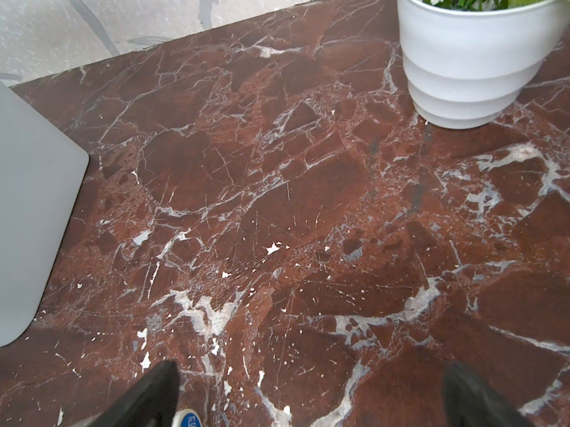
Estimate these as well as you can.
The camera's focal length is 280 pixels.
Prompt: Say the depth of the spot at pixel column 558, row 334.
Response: 17.4 centimeters

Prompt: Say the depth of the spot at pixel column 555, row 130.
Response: 23.4 centimeters

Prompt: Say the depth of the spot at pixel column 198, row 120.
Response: 39.4 centimeters

